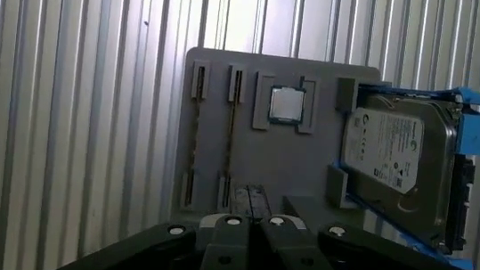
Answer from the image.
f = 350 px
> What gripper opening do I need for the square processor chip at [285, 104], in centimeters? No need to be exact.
approx. 3 cm
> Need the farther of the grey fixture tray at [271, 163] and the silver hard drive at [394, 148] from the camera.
the grey fixture tray
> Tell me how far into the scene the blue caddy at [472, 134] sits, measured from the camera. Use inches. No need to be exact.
approx. 9 in
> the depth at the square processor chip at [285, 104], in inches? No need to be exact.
approx. 14 in
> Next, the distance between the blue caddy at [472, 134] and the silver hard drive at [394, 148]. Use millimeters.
approx. 65 mm
